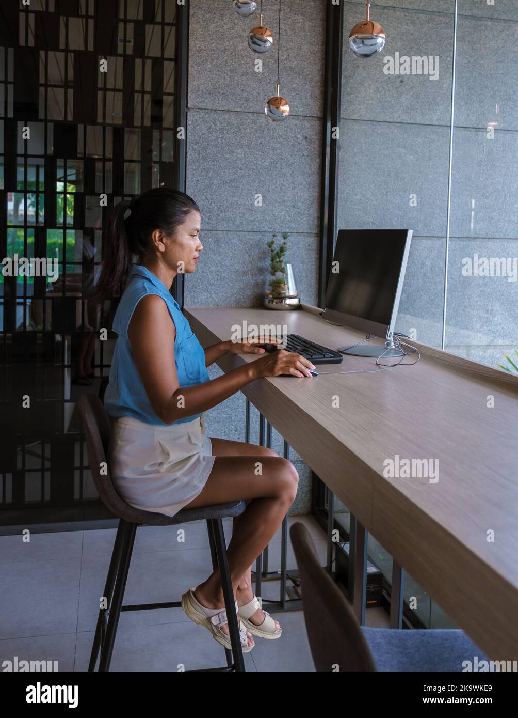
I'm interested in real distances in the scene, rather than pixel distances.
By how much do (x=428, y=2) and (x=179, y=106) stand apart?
1211 millimetres

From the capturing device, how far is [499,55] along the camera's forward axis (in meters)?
2.04

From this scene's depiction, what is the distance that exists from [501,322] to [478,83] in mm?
770

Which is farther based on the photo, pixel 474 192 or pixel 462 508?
pixel 474 192

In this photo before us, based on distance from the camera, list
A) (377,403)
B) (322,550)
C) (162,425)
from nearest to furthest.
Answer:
(377,403) < (162,425) < (322,550)

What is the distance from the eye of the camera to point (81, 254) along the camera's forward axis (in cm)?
323

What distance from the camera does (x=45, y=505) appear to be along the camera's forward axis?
328 centimetres

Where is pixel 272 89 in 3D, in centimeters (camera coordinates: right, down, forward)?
(7, -129, 329)

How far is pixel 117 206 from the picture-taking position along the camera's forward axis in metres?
2.01

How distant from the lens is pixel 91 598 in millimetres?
2625

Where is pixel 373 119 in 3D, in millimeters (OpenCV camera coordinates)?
(500, -1049, 3004)

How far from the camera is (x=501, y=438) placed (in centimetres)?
124

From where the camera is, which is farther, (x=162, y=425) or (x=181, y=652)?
(x=181, y=652)

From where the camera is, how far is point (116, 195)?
10.6 ft

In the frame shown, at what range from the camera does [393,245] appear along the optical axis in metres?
2.08

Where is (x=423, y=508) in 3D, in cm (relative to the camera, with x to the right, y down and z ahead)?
(21, 19, 88)

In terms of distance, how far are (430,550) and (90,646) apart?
5.88 feet

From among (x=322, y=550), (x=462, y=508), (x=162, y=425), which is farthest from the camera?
(x=322, y=550)

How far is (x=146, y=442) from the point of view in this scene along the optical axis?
5.86 feet

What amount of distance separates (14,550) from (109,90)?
2.12m

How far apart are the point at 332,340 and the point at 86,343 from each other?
54.6 inches

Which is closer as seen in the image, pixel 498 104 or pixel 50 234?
pixel 498 104

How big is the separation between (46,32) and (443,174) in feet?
6.28
